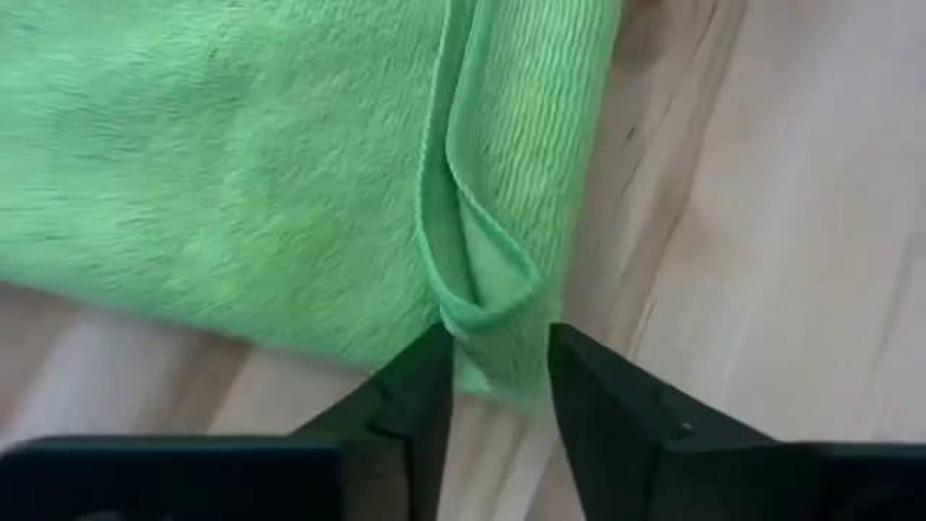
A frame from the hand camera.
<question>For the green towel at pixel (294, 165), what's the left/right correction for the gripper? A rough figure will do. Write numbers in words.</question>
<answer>Left: six centimetres.</answer>
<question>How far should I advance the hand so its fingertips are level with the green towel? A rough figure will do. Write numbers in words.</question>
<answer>Three centimetres.</answer>
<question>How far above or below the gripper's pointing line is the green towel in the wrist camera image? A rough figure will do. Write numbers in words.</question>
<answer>Up: four centimetres.</answer>
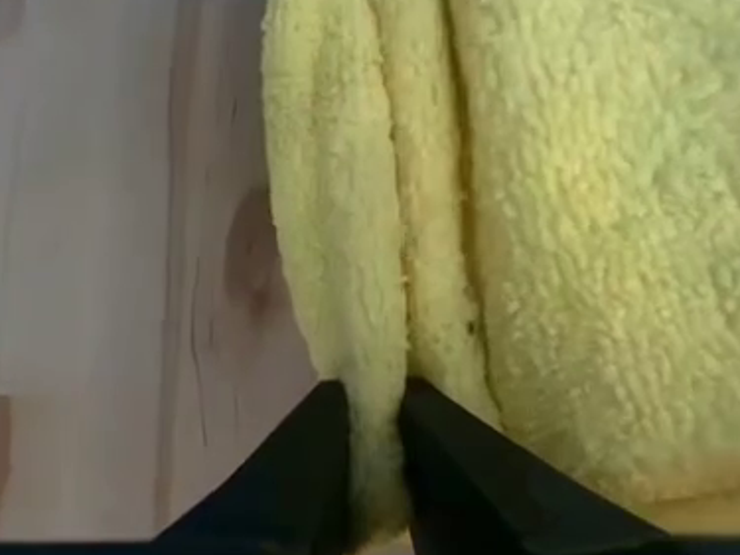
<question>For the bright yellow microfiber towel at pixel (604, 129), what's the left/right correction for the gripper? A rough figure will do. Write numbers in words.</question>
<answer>Right: three centimetres.</answer>
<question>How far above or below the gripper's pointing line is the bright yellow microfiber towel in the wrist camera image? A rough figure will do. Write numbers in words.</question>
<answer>Up: five centimetres.</answer>
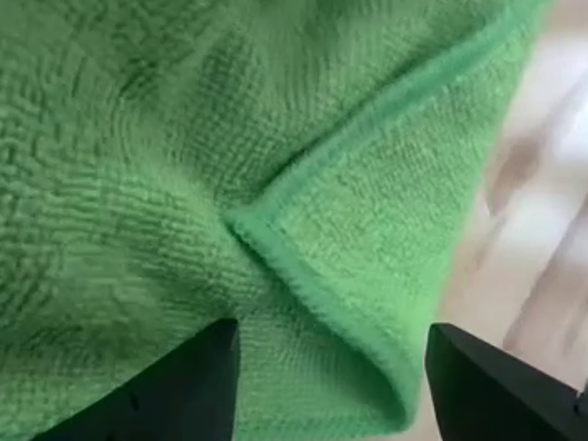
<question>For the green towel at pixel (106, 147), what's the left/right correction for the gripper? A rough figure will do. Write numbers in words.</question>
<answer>Left: four centimetres.</answer>
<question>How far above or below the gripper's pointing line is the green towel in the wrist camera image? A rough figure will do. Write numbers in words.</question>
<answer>Up: four centimetres.</answer>
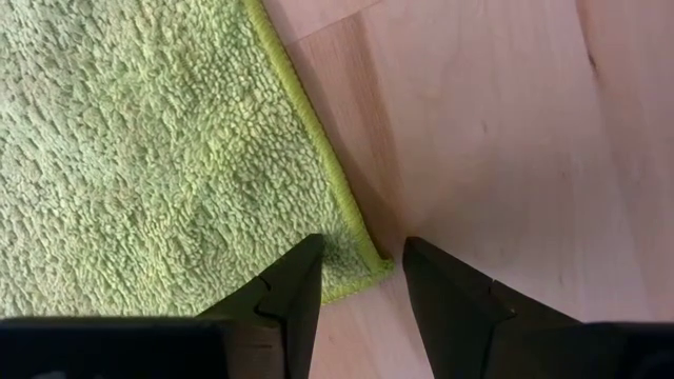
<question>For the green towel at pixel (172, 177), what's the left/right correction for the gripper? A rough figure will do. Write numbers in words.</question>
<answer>Left: six centimetres.</answer>
